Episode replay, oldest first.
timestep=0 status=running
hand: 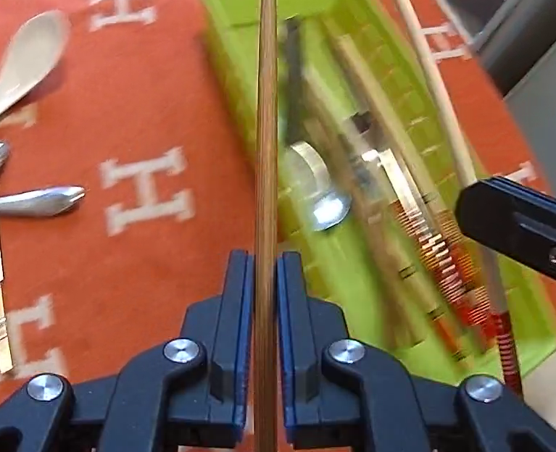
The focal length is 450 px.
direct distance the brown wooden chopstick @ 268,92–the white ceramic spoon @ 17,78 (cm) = 19
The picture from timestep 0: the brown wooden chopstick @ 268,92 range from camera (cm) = 14
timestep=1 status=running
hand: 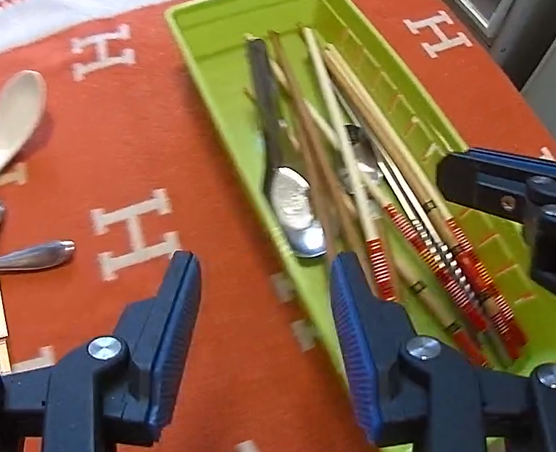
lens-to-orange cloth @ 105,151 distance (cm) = 26
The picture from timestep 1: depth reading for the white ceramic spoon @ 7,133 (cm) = 25
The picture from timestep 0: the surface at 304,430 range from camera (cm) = 8
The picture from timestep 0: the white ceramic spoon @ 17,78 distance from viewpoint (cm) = 23
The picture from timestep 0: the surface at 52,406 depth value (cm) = 7
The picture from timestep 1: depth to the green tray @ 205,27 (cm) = 27
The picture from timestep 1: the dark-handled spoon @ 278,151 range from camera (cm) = 26
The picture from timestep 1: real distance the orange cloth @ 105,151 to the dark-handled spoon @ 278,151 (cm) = 11
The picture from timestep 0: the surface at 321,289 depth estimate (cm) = 22
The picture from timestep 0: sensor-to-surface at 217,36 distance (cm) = 25
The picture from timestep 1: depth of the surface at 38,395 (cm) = 7
